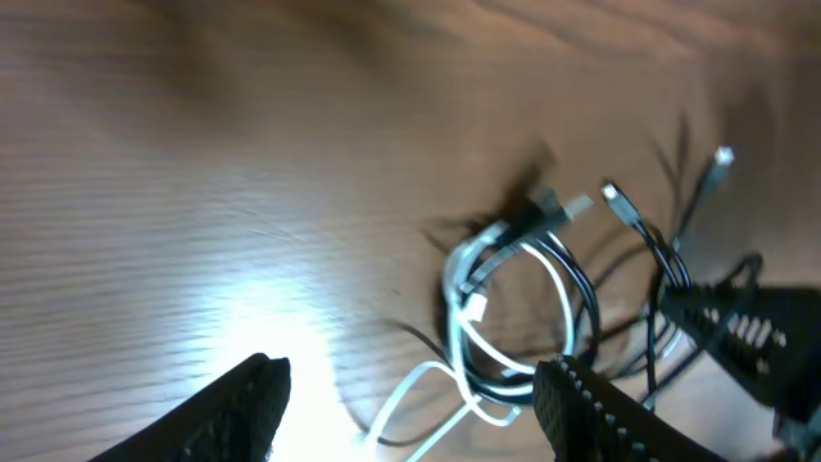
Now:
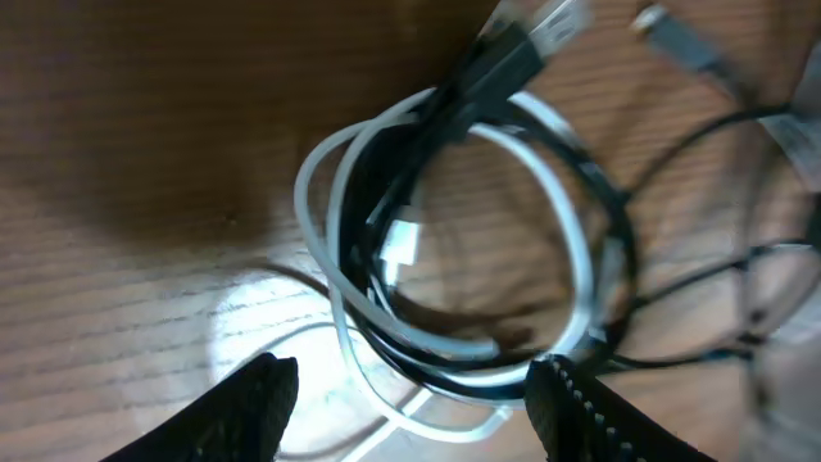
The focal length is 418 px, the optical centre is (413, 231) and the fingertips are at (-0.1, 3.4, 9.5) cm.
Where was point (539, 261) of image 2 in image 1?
[544, 321]
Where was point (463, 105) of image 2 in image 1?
[521, 237]
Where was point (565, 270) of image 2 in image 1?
[558, 326]
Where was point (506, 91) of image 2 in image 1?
[544, 230]
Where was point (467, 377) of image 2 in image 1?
[502, 390]
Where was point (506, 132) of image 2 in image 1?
[534, 251]
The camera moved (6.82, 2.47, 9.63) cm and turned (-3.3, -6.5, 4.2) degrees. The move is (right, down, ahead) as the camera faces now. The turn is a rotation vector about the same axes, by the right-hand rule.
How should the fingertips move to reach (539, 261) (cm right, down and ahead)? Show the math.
Match in image 1: (544, 321)
Lens distortion: small
With the camera's turn undone = (544, 321) rotated by (3.3, 6.5, -4.2) degrees = (602, 288)
Parallax in x = 602 − 539 = 63 px
Pixels from centre = 602 − 413 = 189 px
Depth = (focal length × move right − pixels from centre × move ahead) ÷ parallax = (418 × 6.82 − 189 × 9.63) ÷ 63 = (2850.76 − 1820.07) ÷ 63 = 1030.69 ÷ 63 = 16.4 cm
Right of the camera = (x − centre x) × depth ÷ focal length = (539 − 413) × 16.4 ÷ 418 = 4.9 cm
Down from the camera = (y − centre y) × depth ÷ focal length = (261 − 231) × 16.4 ÷ 418 = 1.2 cm
From the fingertips = (right, down, depth) − fingertips = (4.9, 1.2, 16.4) − (-0.1, 3.4, 9.5) = (5.0, -2.2, 6.9) cm
Between the fingers? no
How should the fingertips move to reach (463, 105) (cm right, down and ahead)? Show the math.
Match in image 1: (521, 237)
Lens distortion: small
With the camera's turn undone = (521, 237) rotated by (3.3, 6.5, -4.2) degrees = (573, 203)
Parallax in x = 573 − 463 = 110 px
Pixels from centre = 573 − 413 = 160 px
Depth = (focal length × move right − pixels from centre × move ahead) ÷ parallax = (418 × 6.82 − 160 × 9.63) ÷ 110 = (2850.76 − 1540.8) ÷ 110 = 1309.96 ÷ 110 = 11.9 cm
Right of the camera = (x − centre x) × depth ÷ focal length = (463 − 413) × 11.9 ÷ 418 = 1.4 cm
Down from the camera = (y − centre y) × depth ÷ focal length = (105 − 231) × 11.9 ÷ 418 = -3.6 cm
From the fingertips = (right, down, depth) − fingertips = (1.4, -3.6, 11.9) − (-0.1, 3.4, 9.5) = (1.5, -7.0, 2.4) cm
Between the fingers? no
